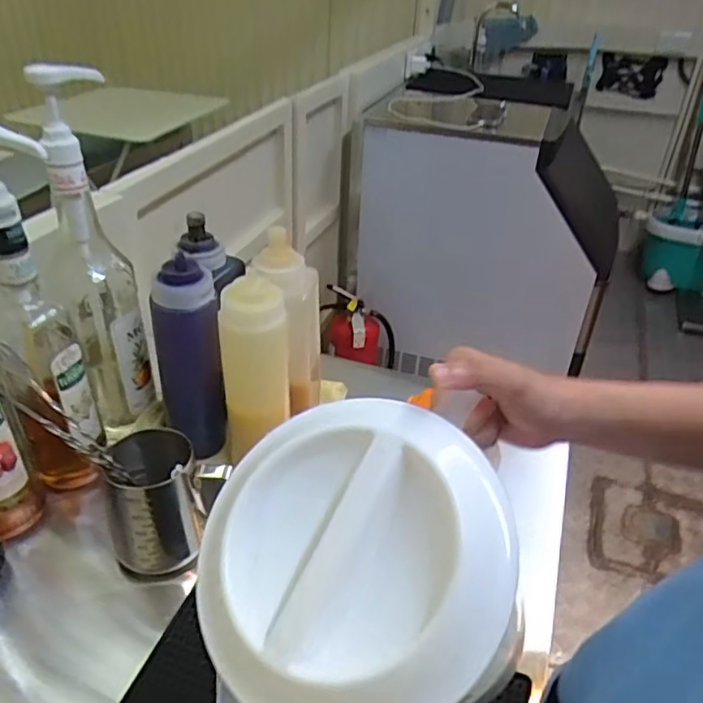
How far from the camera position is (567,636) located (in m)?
1.355

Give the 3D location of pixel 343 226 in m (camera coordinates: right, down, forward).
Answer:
(-0.021, -0.344, 1.663)

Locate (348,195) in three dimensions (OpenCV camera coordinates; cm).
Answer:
(-0.8, -43.3, 168.0)

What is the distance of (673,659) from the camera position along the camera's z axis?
0.754 ft

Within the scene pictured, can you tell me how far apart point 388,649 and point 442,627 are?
0.082 ft

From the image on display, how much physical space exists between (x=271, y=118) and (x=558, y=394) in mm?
955

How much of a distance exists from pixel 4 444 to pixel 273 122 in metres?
0.814

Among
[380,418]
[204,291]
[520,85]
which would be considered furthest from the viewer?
[520,85]

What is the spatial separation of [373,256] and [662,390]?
158.8 cm

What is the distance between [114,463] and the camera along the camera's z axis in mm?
539

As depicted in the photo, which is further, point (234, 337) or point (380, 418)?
point (234, 337)

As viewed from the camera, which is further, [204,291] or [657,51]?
[657,51]

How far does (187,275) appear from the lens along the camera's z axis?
0.567m

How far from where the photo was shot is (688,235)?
7.388ft

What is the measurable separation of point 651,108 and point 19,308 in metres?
2.386

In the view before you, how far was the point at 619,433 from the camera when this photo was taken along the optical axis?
0.363m

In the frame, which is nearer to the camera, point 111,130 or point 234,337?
point 234,337

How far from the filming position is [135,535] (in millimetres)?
541

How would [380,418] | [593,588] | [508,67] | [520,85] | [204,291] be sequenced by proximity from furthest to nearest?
[508,67], [520,85], [593,588], [204,291], [380,418]

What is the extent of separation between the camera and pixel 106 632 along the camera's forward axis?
0.775m

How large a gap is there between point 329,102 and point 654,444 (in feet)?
4.044

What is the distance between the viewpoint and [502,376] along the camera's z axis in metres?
0.327

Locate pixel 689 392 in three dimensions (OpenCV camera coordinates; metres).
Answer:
(0.202, 0.024, 0.362)
